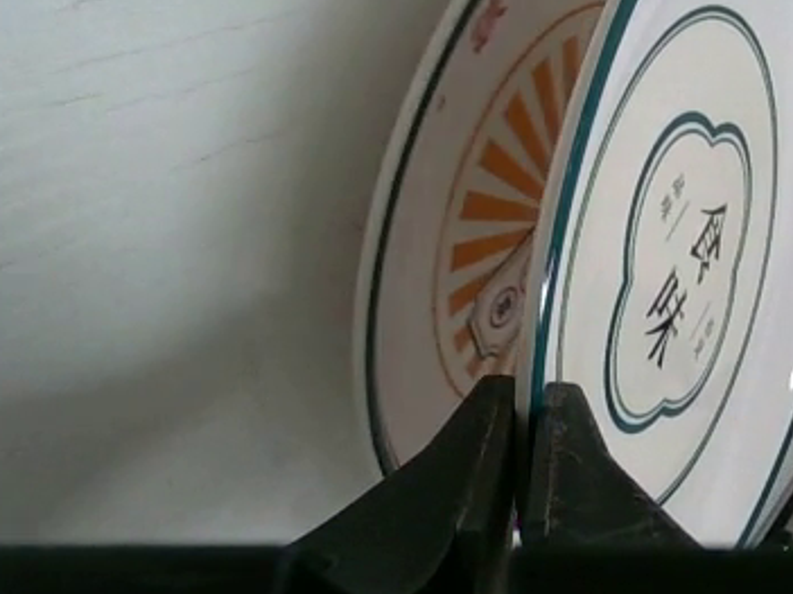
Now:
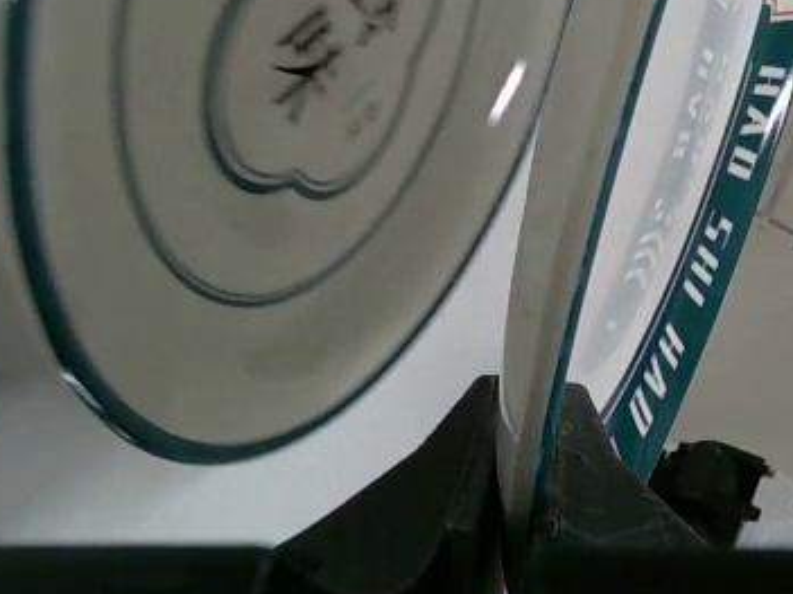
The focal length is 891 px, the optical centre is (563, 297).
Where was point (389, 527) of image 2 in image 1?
on the gripper
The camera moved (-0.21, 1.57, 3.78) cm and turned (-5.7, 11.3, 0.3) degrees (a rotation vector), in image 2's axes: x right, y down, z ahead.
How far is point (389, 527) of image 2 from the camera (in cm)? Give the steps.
In image 1: it moves with the camera, so can't triangulate
Depth ≈ 8.4 cm
